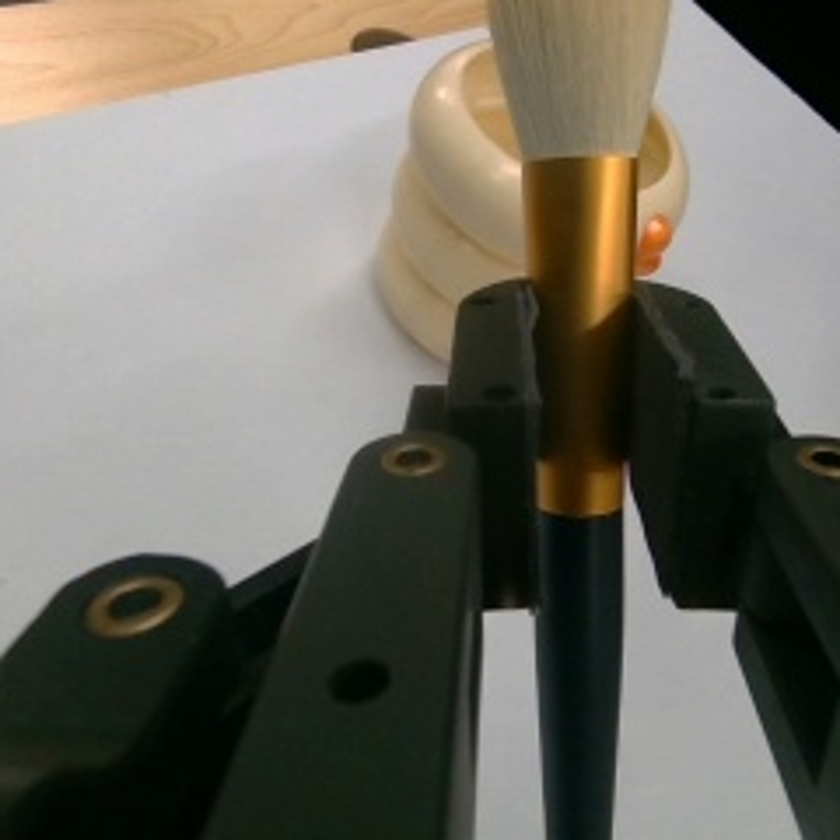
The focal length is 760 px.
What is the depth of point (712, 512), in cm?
8.6
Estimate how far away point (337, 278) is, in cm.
31.9
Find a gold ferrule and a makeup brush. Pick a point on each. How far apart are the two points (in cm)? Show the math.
Gold ferrule: pixel (579, 187), depth ≈ 9.8 cm
Makeup brush: pixel (579, 47), depth ≈ 9.1 cm
Difference in the image plane ≈ 1.5 cm
Depth difference = 9.8 − 9.1 = 0.7 cm
Total distance = √(difference in the image plane² + depth difference²) = √(1.5² + 0.7²) = 1.7 cm
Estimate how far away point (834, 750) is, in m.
0.064
